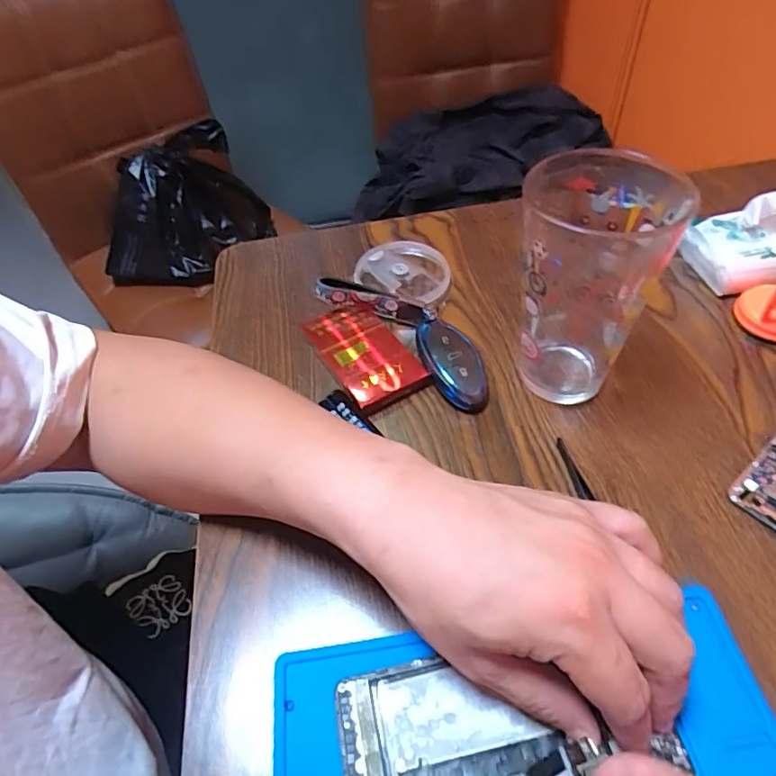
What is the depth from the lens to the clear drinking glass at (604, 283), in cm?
33.9
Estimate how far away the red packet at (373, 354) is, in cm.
40.5
